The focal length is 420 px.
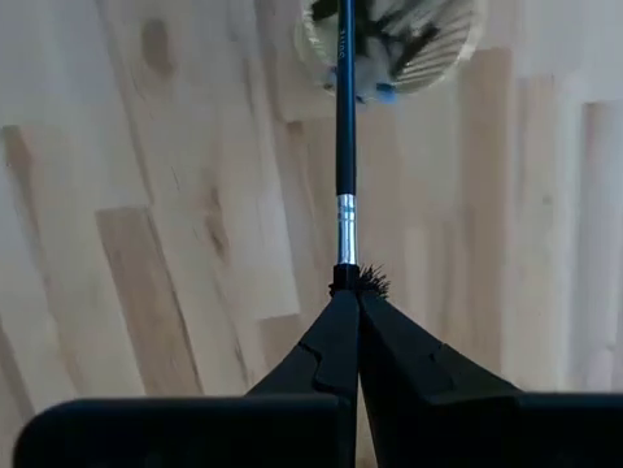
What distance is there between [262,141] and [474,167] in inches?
6.12

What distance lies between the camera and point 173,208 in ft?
0.997

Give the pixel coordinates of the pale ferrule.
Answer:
(343,232)

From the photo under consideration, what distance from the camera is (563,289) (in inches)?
13.46

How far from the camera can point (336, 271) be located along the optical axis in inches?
4.73

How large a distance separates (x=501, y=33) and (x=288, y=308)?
249 mm

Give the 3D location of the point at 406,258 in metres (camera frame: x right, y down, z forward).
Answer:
(0.074, 0.019, 0.325)

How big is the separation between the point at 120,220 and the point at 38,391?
161 millimetres

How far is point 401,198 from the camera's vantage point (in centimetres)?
31.2

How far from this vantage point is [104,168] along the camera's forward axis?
29.3 centimetres

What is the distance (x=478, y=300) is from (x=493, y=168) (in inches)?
4.22

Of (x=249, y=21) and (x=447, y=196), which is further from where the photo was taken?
(x=447, y=196)

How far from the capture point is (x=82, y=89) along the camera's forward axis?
10.97 inches

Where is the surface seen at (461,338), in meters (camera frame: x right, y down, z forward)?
(0.125, 0.087, 0.349)

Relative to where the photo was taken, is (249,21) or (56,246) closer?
(249,21)

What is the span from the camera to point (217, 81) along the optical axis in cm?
28.3

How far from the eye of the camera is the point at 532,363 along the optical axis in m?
0.359

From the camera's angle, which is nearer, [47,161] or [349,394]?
[349,394]
